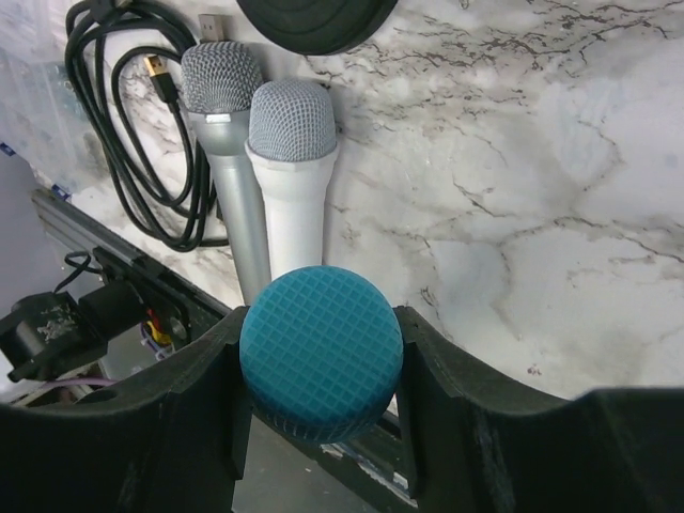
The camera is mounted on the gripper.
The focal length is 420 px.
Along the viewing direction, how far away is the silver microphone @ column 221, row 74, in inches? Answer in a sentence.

The camera is separated from the silver microphone @ column 221, row 74 by 8.5 in.

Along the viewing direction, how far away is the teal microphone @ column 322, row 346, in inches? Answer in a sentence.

The camera is separated from the teal microphone @ column 322, row 346 by 3.6 in.

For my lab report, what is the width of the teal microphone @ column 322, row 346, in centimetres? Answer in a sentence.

From the image, the width of the teal microphone @ column 322, row 346 is estimated at 3.6 cm.

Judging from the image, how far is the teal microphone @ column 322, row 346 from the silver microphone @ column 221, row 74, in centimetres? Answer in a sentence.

The distance from the teal microphone @ column 322, row 346 to the silver microphone @ column 221, row 74 is 17.9 cm.

